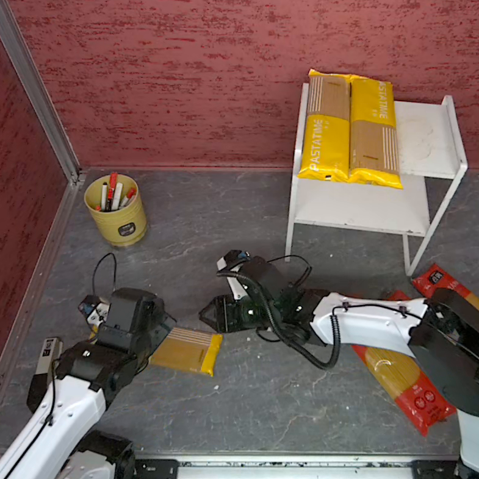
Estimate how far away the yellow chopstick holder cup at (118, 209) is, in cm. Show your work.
Actual size ~ 17.7 cm
Endpoints: (102, 174), (135, 244)
Size in the image = sqrt((135 - 102)**2 + (244 - 174)**2) = 77 px
Focal length ~ 440 px
Depth = focal length * actual size / size in the image = 440 * 17.7 / 77 = 101.1 cm
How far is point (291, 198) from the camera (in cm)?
86.7
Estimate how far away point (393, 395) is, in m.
0.839
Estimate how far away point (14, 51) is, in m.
0.961
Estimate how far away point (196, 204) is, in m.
1.165
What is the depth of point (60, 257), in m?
1.053
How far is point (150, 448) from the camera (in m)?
0.791
